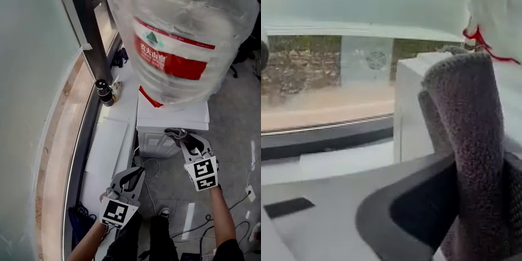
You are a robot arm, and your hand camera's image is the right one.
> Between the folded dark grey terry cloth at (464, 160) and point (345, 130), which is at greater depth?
point (345, 130)
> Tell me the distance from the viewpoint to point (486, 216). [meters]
around 0.093 m
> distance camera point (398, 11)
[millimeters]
around 557 mm
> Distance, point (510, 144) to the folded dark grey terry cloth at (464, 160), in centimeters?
around 4.7 cm
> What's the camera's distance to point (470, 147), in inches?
around 3.3 in
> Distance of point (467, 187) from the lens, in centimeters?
around 9.2 cm
